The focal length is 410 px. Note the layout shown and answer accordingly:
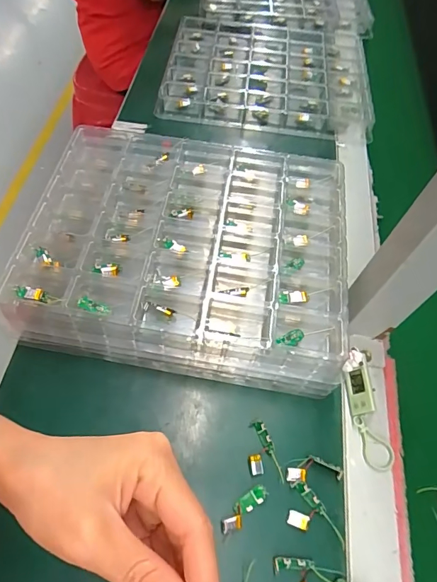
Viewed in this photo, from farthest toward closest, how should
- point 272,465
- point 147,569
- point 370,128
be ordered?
point 370,128 > point 272,465 > point 147,569

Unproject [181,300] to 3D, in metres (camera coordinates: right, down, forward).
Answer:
(-0.034, 0.008, 0.356)

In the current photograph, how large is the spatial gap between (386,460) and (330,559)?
0.309 ft

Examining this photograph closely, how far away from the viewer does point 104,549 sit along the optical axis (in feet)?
0.548

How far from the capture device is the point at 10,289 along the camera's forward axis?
1.142ft

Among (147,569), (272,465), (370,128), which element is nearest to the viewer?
(147,569)

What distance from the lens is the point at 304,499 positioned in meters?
0.320

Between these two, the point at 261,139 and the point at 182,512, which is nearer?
the point at 182,512

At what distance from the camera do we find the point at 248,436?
343mm

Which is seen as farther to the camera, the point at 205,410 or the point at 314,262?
the point at 314,262

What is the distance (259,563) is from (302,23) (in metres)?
0.762

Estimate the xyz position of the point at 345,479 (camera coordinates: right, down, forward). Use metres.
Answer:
(0.102, 0.153, 0.336)

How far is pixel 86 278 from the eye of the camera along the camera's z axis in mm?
352

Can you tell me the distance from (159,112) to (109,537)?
1.775 ft

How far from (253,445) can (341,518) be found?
8.4cm

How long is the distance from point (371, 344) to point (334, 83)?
1.349ft

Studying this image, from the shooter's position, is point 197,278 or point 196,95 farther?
point 196,95

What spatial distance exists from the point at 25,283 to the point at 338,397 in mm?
297

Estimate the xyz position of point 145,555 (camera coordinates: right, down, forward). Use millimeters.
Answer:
(-32, 113, 171)

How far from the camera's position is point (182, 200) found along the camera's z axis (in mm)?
423

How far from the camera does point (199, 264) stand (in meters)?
0.375

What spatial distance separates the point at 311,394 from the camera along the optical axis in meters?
0.367

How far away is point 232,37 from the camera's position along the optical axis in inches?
25.92
